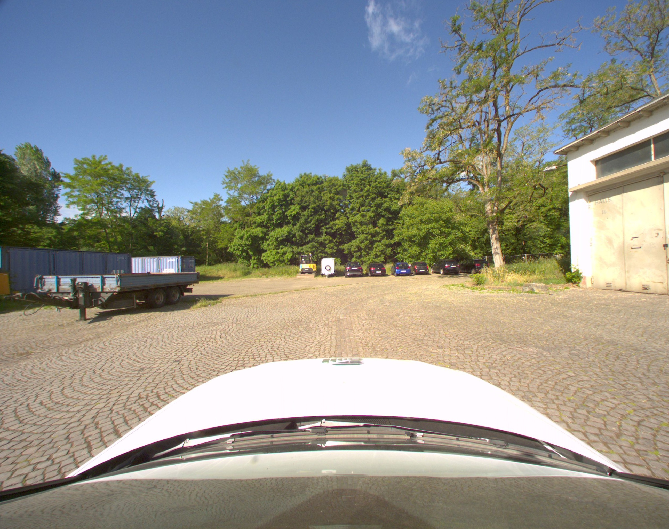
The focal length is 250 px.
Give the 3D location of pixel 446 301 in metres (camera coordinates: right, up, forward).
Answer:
(3.76, -1.31, 8.77)

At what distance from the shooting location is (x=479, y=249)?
45966mm

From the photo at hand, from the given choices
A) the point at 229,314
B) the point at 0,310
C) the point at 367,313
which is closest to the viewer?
the point at 367,313

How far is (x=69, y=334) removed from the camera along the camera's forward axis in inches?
247

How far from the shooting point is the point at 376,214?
44.2 m

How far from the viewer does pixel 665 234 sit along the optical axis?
7.38 m

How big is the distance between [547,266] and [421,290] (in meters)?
6.04

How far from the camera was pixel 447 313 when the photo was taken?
678 cm

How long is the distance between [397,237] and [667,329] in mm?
32681

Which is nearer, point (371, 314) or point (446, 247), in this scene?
point (371, 314)

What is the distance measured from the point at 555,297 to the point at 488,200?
256 inches

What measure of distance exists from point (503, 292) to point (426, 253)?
2521cm

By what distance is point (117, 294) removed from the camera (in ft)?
28.4

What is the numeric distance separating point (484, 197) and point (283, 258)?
2904 centimetres

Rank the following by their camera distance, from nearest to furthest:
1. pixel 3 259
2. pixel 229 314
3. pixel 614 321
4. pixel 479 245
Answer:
pixel 614 321 → pixel 229 314 → pixel 3 259 → pixel 479 245

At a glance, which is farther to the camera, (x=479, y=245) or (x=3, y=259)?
(x=479, y=245)

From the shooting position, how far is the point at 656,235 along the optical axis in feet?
25.0

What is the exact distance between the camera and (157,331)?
625cm

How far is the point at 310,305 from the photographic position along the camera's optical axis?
30.0 ft

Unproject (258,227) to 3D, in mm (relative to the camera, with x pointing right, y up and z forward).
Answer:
(-13294, 5721, 41327)

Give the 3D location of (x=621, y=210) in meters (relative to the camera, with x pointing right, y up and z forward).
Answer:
(9.61, 1.76, 8.51)

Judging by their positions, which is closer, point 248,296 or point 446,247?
point 248,296

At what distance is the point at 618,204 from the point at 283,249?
34792mm
